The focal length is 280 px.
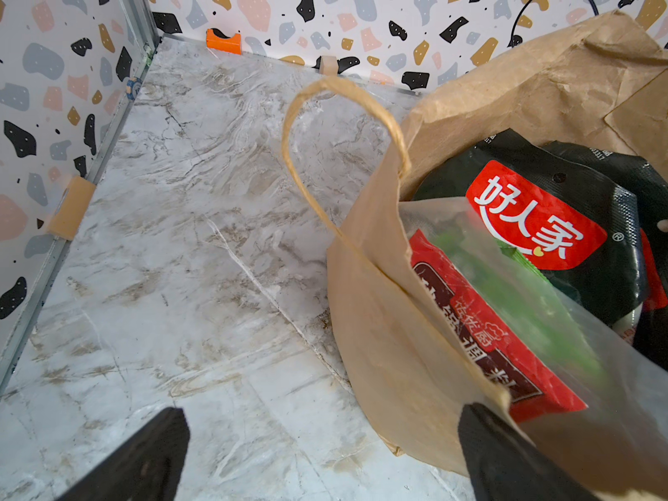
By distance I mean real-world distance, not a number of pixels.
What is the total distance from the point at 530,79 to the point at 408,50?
0.451 metres

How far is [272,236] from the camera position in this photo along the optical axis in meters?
0.391

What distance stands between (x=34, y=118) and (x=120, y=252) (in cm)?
19.3

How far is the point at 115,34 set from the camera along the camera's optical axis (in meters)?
0.469

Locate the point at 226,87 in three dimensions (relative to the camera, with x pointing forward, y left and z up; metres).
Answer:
(0.481, 0.184, 0.260)

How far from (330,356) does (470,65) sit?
1.946 ft

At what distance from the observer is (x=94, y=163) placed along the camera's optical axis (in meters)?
0.429

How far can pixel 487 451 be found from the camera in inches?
3.36

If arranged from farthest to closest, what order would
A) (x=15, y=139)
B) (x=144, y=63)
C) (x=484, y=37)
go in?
(x=484, y=37) > (x=144, y=63) > (x=15, y=139)

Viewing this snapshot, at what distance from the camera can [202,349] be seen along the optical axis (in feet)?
1.042

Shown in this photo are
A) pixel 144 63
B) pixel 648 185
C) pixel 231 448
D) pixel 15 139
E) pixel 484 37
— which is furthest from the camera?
pixel 484 37

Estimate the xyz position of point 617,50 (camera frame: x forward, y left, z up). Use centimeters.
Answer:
(17.1, -16.4, 10.8)

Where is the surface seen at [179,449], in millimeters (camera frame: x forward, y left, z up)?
(81, 46, -56)

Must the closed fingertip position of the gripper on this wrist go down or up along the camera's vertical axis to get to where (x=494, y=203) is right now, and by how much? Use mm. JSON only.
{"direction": "up", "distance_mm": 87}

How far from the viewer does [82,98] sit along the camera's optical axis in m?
0.413

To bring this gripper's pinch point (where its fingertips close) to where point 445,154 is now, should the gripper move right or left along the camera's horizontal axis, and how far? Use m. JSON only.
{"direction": "right", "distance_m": 0.089}

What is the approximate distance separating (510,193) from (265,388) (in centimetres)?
30.2

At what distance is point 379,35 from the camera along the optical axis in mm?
530

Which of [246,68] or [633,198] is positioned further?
[246,68]

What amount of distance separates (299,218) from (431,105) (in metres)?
0.278

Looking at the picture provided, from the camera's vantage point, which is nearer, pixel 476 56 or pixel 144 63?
pixel 144 63

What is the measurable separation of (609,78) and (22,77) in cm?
56.7

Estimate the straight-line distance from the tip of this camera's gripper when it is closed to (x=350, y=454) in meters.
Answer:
0.268

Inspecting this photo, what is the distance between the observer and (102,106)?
0.449 meters

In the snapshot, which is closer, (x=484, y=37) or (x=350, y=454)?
(x=350, y=454)

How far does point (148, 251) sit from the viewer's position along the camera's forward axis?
1.138ft

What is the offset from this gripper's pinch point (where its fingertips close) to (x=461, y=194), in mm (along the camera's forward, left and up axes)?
(141, -107, 96)
